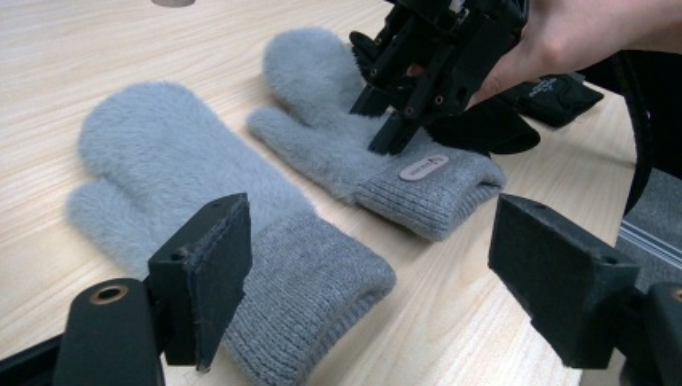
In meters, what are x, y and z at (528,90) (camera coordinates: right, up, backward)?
(0.187, 0.102, -0.347)

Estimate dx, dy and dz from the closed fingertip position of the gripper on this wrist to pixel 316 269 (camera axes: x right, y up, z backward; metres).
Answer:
(-0.021, -0.028, -0.046)

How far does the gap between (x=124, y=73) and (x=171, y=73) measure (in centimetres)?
3.8

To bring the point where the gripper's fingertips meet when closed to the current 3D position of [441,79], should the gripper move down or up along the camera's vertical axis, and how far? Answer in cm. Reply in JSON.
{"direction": "up", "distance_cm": 7.4}

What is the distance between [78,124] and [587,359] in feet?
1.03

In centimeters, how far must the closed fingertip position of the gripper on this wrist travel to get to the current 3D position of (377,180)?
10.5

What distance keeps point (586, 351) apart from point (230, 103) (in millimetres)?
286

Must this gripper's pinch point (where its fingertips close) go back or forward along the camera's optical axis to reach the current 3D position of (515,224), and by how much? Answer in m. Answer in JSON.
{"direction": "back", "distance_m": 0.025}

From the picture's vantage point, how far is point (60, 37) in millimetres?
331

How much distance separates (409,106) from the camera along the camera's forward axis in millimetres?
216

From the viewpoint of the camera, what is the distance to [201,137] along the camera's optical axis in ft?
0.72

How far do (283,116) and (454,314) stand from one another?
178 millimetres

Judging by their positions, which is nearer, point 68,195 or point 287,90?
point 68,195

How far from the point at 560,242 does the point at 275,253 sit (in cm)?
12.4

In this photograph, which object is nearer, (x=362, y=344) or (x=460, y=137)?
(x=362, y=344)

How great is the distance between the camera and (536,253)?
81 millimetres

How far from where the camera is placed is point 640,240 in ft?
3.75

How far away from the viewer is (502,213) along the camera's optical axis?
94mm

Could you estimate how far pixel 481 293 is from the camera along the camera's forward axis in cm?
19.8

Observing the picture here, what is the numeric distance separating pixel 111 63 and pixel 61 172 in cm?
14.1

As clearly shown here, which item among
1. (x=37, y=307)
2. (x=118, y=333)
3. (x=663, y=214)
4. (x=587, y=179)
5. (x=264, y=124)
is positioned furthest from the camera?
(x=663, y=214)

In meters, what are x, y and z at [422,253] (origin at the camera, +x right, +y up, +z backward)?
(0.049, -0.037, -0.212)

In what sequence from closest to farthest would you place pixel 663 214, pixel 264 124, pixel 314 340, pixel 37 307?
pixel 314 340 → pixel 37 307 → pixel 264 124 → pixel 663 214

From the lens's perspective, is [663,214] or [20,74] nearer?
[20,74]

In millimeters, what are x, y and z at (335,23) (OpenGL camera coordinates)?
(-8, 212, -434)

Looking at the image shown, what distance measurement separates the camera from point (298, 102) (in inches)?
10.37

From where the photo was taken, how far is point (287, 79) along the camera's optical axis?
0.27m
